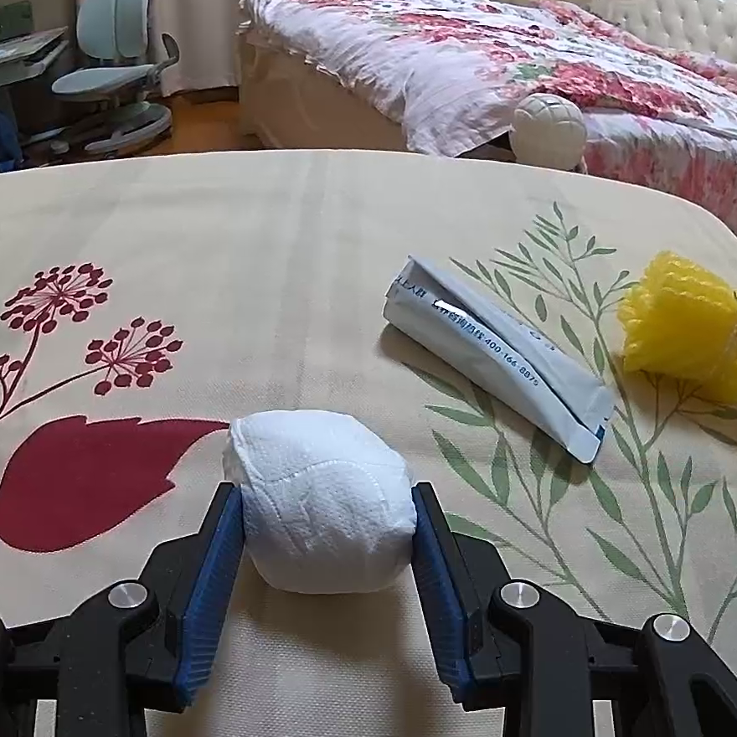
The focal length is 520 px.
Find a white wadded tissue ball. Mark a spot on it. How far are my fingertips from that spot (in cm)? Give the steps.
Where the fingertips would meet: pixel (326, 506), depth ~ 13.1 cm
White wadded tissue ball: pixel (327, 497), depth ~ 10.8 cm
Ahead = object depth - fingertip depth = 10.8 - 13.1 = -2.3 cm
Right of the fingertips ~ 0.0 cm
Down from the fingertips ~ -0.8 cm
Straight-line distance = sqrt(ahead**2 + right**2 + down**2) = sqrt((-2.3)**2 + 0.0**2 + (-0.8)**2) = 2.4 cm
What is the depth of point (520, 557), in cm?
13.3
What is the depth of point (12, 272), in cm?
23.4
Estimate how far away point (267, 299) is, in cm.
21.4
